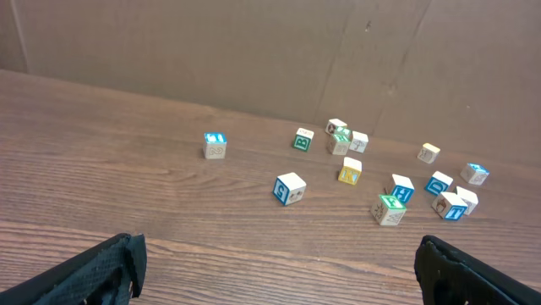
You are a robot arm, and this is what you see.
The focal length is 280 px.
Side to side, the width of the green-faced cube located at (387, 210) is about 3.9 centimeters.
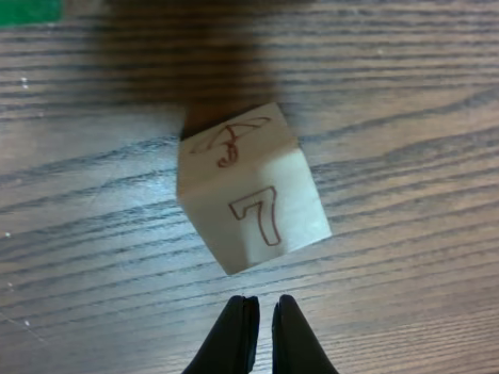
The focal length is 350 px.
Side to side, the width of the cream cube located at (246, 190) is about 3.0 centimeters.
